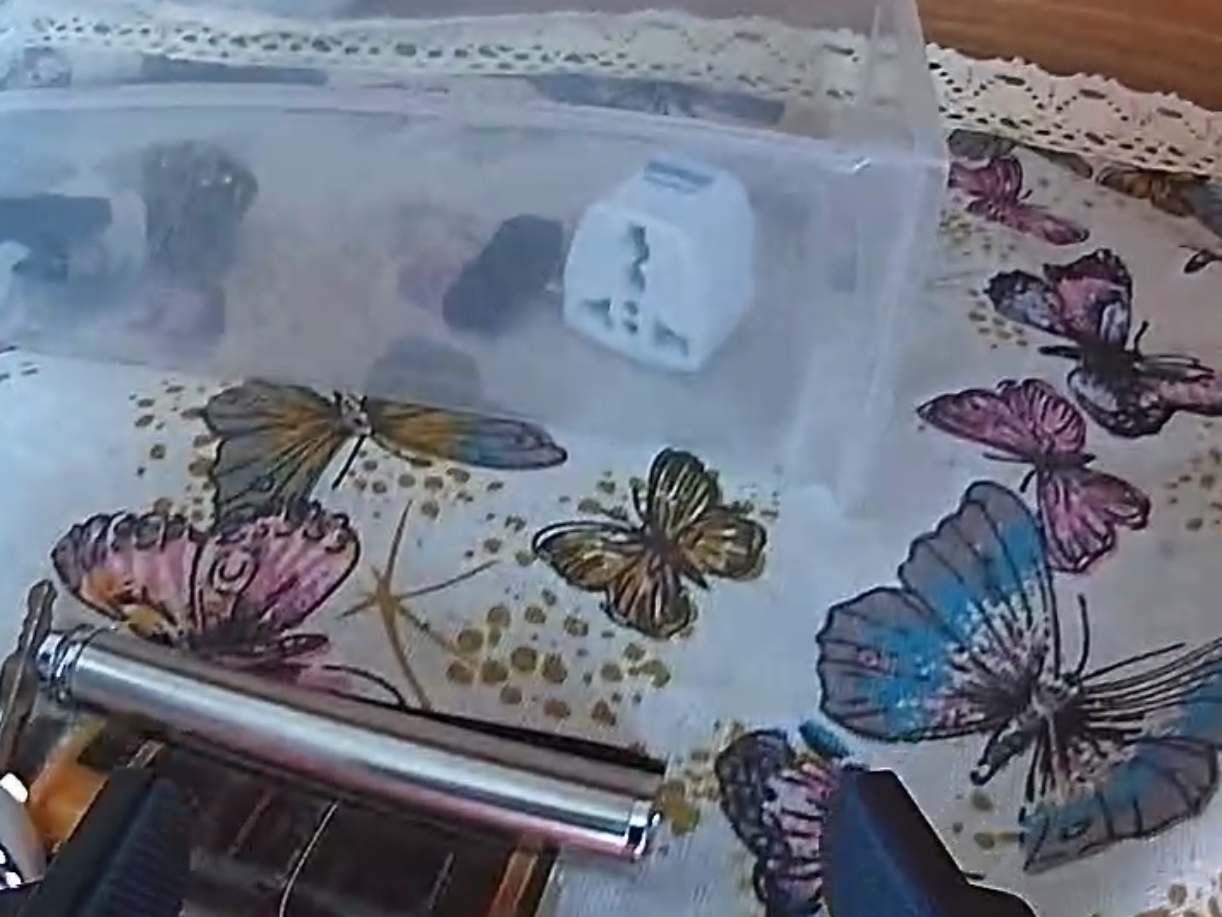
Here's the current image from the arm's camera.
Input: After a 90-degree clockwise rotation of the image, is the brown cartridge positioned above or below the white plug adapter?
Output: above
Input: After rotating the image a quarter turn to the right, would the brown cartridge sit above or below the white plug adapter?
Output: above
